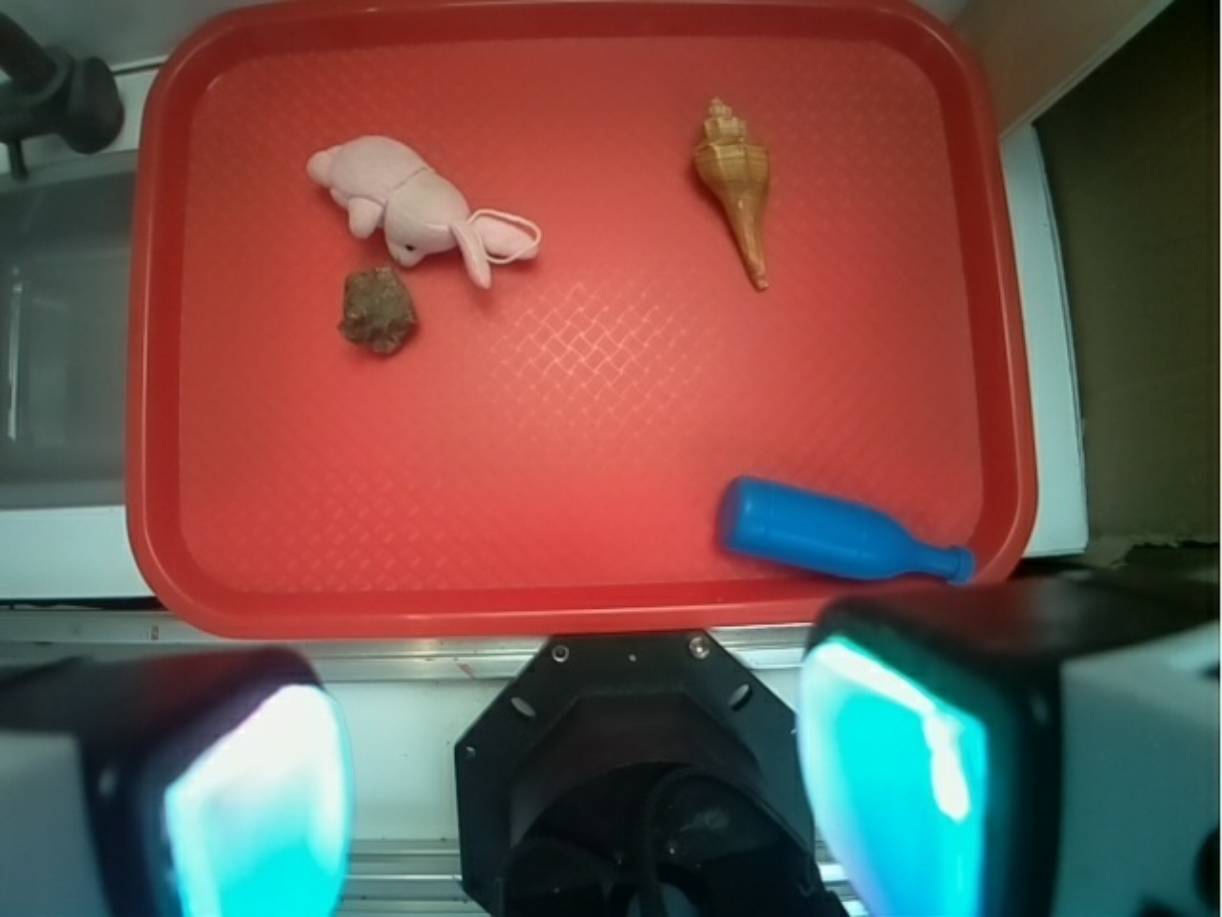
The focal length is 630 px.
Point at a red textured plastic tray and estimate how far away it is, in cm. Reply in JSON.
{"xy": [573, 478], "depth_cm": 29.1}
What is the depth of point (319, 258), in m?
0.297
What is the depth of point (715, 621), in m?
0.272
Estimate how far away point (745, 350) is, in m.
0.297
